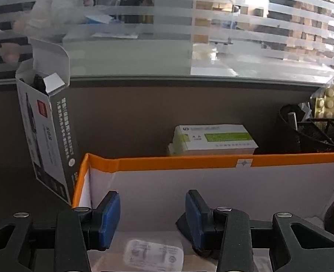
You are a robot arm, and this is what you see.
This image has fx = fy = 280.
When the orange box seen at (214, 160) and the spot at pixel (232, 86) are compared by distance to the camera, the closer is the orange box seen at (214, 160).
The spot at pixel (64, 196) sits 31.1 centimeters from the camera.
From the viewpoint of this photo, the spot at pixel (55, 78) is 24.1 centimeters away.
